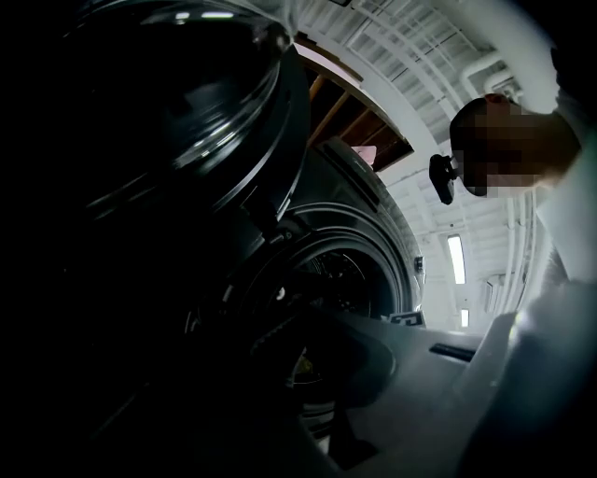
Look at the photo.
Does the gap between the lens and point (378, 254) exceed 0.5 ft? yes
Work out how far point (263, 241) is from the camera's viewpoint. 0.5 ft
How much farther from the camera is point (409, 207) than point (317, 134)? 1.0 ft
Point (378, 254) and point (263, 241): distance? 0.9 ft
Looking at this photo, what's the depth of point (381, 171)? 5.3 ft
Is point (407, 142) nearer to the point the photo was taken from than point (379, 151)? yes
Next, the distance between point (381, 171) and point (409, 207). 2.4 ft
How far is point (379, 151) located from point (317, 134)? 2.6 ft
